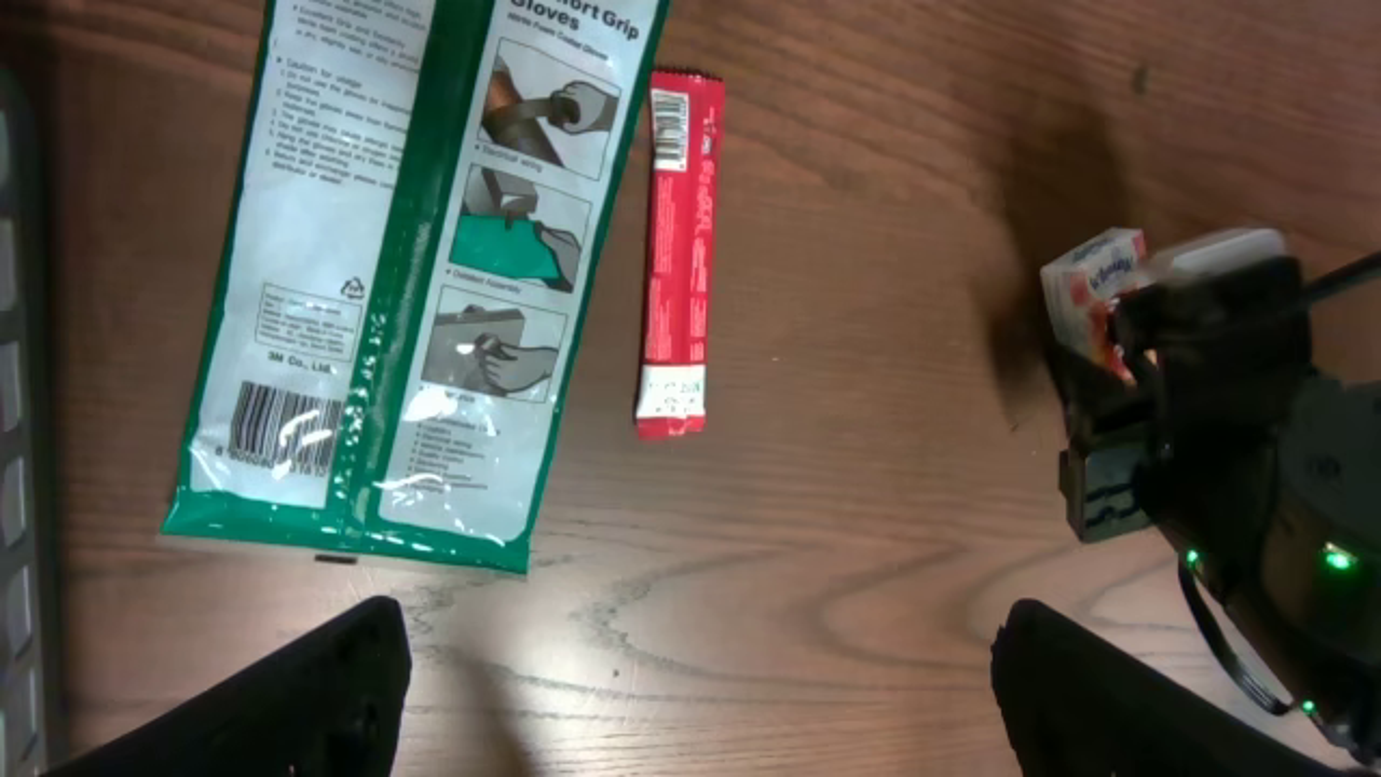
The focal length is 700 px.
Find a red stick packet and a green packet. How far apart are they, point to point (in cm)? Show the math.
Red stick packet: pixel (687, 93), depth ≈ 29.3 cm
Green packet: pixel (443, 108), depth ≈ 25.9 cm
Gap across the image ≈ 9.2 cm
Depth gap = 29.3 - 25.9 = 3.4 cm
Straight-line distance = sqrt(gap across the image^2 + depth gap^2) = sqrt(9.2^2 + 3.4^2) = 9.8 cm
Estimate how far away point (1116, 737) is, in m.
0.069
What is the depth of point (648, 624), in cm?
34.7
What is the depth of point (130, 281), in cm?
25.3
